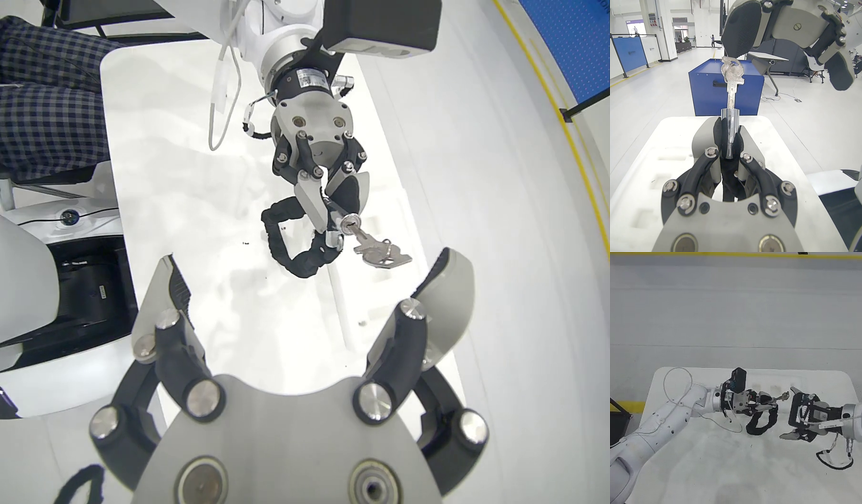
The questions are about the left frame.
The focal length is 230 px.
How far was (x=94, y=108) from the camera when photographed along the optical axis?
47.6 centimetres

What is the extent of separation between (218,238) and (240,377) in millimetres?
262

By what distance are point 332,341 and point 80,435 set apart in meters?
1.147

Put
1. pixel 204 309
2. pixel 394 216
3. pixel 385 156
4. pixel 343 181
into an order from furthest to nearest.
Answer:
pixel 385 156 > pixel 394 216 > pixel 204 309 > pixel 343 181

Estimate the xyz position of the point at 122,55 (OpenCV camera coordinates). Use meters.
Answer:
(-0.375, -0.391, 0.445)

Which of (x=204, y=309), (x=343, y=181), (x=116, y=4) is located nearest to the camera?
(x=343, y=181)

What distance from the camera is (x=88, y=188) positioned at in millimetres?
966

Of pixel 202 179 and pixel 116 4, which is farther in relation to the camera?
pixel 116 4

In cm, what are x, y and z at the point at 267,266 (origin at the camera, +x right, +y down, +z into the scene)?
(-6.5, 5.1, 45.5)

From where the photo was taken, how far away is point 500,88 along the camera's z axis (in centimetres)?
169.8

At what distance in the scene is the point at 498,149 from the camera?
1544 millimetres

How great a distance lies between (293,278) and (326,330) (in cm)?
12.7

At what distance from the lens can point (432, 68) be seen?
61.21 inches

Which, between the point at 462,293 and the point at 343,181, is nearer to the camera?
the point at 462,293

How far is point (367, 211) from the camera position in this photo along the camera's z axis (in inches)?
19.04

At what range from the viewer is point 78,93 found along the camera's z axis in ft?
1.549

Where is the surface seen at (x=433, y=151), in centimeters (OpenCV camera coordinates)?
(85.0, -57.3, 140.7)

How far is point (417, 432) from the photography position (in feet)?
1.512

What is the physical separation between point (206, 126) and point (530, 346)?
2040 millimetres

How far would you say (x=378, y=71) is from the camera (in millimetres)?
1443

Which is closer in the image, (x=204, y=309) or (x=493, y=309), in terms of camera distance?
(x=204, y=309)

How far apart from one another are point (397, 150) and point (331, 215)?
1.384 m

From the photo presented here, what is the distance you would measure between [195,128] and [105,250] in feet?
1.652
